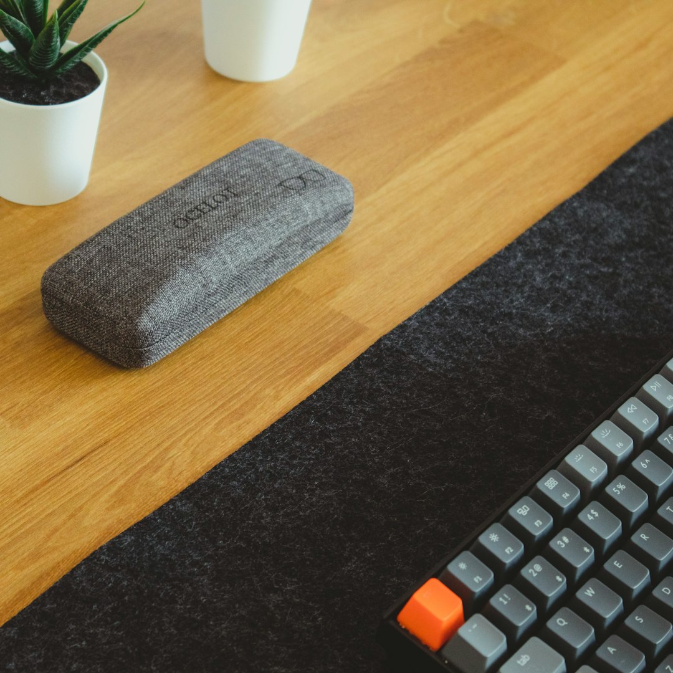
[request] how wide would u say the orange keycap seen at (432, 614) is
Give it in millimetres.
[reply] 20mm
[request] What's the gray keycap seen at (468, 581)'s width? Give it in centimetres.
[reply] 2.0cm
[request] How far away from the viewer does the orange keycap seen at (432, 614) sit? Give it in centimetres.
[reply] 49.3cm
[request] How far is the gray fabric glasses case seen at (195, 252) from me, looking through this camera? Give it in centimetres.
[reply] 60.3cm
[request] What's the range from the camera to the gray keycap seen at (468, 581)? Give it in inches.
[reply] 19.8in
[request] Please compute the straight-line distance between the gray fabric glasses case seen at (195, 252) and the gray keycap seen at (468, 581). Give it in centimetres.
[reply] 18.5cm
